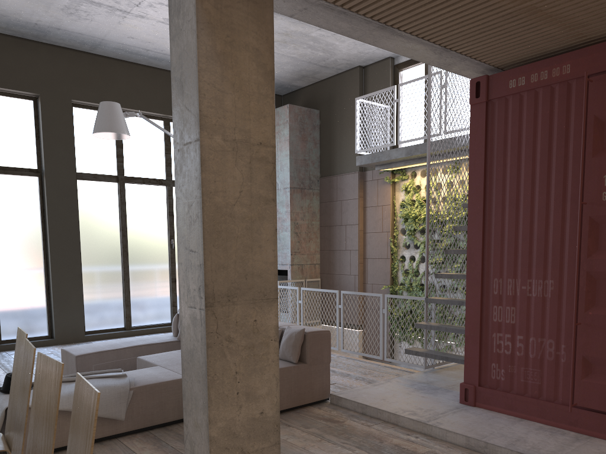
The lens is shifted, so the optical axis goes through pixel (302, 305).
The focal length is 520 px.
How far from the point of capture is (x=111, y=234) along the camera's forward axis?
9.82m

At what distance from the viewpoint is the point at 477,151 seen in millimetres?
4826

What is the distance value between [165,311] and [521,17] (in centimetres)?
850

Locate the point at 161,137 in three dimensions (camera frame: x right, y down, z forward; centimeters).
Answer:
(-281, -333, 1028)

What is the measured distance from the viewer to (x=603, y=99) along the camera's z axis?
3959 millimetres

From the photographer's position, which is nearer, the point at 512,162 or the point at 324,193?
the point at 512,162

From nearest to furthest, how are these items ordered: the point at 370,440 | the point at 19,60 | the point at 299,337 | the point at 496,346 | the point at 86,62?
the point at 370,440 < the point at 496,346 < the point at 299,337 < the point at 19,60 < the point at 86,62

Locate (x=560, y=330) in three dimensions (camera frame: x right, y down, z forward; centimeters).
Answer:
(218, 21, 439)

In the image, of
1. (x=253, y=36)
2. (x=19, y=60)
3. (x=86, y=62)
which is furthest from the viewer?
(x=86, y=62)

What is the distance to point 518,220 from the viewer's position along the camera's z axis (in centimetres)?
460

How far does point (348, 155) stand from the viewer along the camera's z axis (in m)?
10.3

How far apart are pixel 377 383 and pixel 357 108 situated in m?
5.29

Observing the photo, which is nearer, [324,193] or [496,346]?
[496,346]

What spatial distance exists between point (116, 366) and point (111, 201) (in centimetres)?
448

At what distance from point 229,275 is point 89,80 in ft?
26.0

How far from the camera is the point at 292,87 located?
11252 millimetres

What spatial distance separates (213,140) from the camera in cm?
295

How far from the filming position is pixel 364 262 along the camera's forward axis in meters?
10.3

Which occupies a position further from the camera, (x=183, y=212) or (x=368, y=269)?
(x=368, y=269)

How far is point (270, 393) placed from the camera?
3.34m

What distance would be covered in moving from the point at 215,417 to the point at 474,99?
3725mm

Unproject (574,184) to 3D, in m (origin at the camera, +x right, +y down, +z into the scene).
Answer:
(2.20, -0.98, 4.21)

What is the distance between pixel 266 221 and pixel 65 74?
7.69 m
